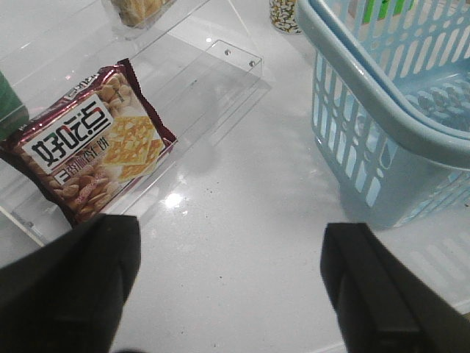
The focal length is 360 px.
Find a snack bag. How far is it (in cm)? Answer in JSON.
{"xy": [101, 137], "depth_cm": 35.7}
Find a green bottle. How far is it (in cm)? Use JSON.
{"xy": [13, 113], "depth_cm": 32.8}
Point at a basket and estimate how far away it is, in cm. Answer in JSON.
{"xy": [391, 112], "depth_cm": 23.1}
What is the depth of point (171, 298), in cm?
35.3
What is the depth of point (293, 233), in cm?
38.4
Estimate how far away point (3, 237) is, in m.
0.400
